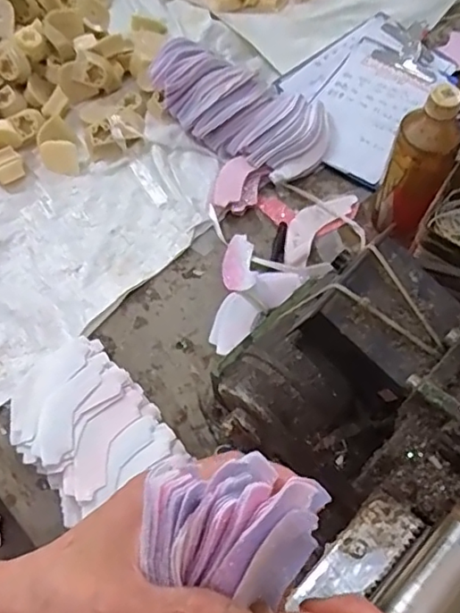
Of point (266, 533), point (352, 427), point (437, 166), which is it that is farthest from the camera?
point (437, 166)

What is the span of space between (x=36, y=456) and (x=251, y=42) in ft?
2.20

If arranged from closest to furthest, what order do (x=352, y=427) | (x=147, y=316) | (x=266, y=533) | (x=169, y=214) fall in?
1. (x=266, y=533)
2. (x=352, y=427)
3. (x=147, y=316)
4. (x=169, y=214)

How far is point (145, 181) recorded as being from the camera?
2.379 feet

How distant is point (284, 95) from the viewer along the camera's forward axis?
759 mm

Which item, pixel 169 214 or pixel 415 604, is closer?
pixel 415 604

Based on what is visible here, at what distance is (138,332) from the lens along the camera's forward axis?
62.5cm

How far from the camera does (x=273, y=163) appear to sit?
0.71m

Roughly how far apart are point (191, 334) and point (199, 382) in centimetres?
5.7

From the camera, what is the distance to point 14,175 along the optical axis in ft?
2.37

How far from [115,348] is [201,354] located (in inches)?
3.70

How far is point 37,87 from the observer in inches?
30.71

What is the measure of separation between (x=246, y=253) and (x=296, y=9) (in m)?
0.46

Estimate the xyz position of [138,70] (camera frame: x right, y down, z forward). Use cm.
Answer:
(-12.9, -33.2, 80.5)

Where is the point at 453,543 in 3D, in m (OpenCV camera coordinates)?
(0.114, 0.121, 0.280)

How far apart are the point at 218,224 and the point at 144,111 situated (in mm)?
215

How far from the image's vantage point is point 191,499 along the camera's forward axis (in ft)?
0.69

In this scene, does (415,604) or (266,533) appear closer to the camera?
(266,533)

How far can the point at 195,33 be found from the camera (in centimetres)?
81.9

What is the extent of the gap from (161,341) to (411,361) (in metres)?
0.31

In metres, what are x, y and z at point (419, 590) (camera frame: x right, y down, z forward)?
(0.093, 0.140, 0.271)

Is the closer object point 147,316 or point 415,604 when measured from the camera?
point 415,604

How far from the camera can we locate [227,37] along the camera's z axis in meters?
0.82
